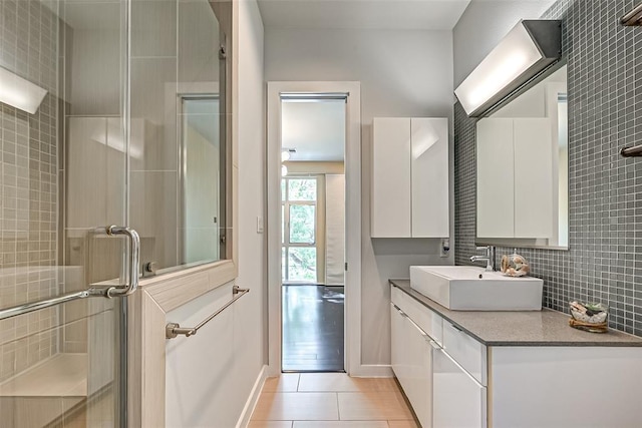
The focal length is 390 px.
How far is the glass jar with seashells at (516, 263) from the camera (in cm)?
196.4
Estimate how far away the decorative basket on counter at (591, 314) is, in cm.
136.9
